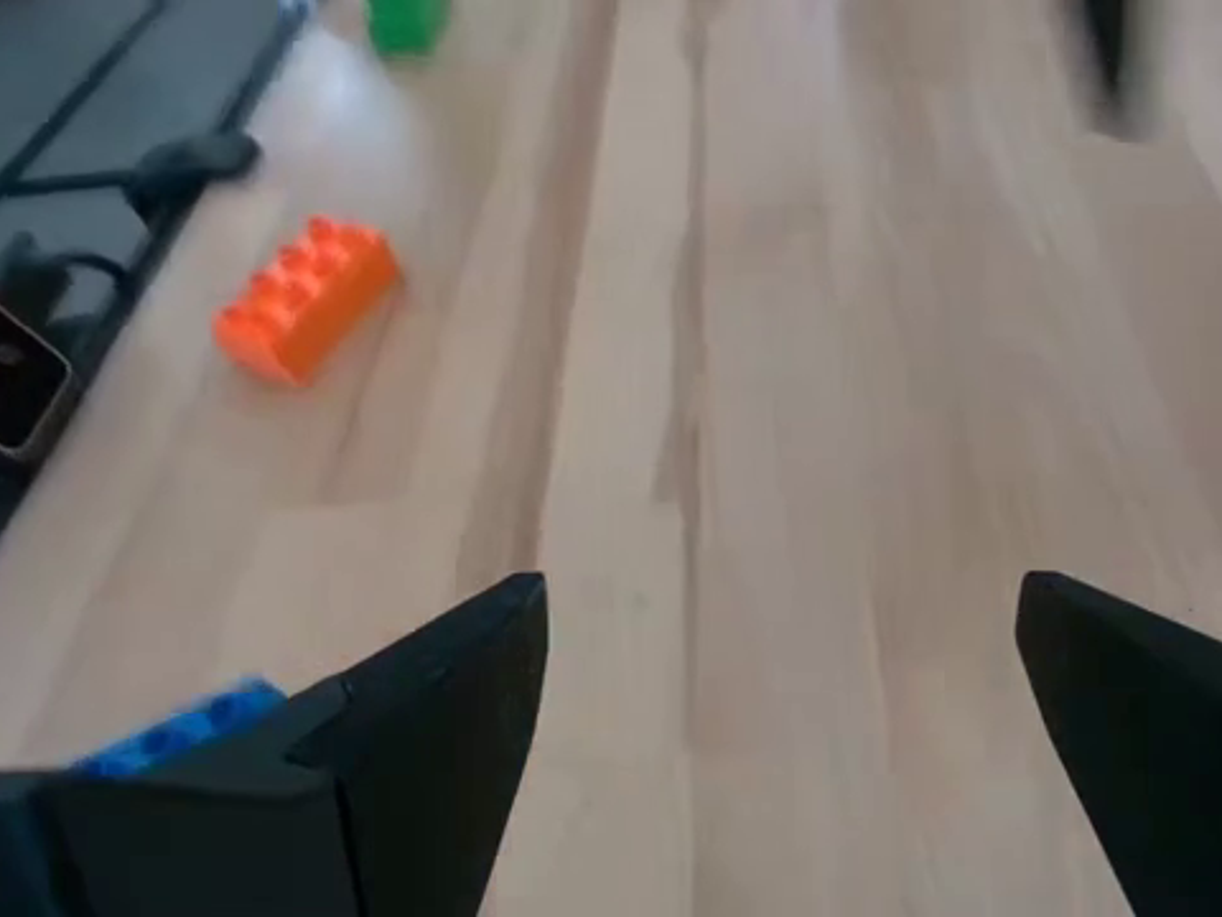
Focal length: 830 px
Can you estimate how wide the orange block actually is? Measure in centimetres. ~4 cm
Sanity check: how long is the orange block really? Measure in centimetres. ~7 cm
